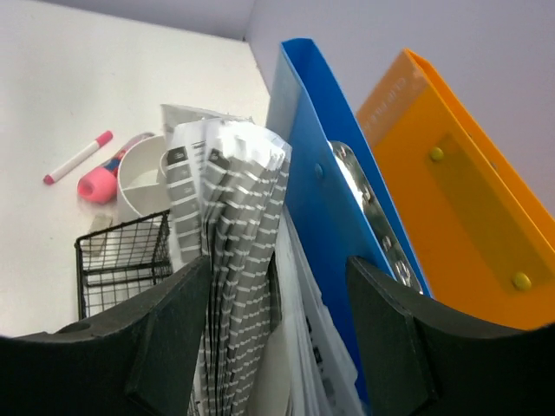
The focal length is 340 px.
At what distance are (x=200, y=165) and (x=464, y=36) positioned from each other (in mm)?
360

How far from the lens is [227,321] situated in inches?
5.86

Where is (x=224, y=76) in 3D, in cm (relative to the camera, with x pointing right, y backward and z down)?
(-12.2, -71.7, -28.2)

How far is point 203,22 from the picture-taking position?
0.798 m

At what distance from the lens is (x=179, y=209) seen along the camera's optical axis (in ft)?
0.486

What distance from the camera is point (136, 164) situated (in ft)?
1.419

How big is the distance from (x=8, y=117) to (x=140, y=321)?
551 millimetres

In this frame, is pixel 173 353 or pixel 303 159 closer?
pixel 173 353

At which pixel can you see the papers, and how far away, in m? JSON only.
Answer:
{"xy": [230, 225], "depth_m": 0.146}

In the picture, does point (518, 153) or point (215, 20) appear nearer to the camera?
point (518, 153)

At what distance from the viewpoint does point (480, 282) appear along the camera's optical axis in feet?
0.651

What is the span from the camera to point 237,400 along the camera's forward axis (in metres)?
0.159

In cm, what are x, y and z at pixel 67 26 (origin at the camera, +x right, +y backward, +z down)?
(-39.3, -61.8, -33.7)

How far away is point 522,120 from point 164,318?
0.365 meters

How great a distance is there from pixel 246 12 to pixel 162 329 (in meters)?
0.882

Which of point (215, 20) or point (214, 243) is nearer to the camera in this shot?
point (214, 243)

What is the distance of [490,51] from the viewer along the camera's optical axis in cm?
34.2

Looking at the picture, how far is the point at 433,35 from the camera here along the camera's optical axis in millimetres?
397
